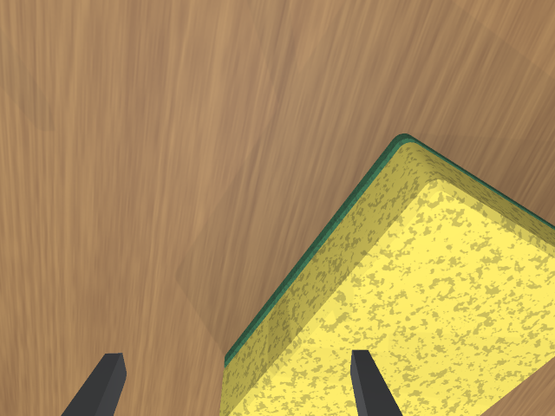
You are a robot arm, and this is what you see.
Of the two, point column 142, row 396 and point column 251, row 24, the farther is point column 142, row 396.
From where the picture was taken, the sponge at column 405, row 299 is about 4.8 inches away.
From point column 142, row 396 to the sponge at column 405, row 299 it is 4.9 inches.
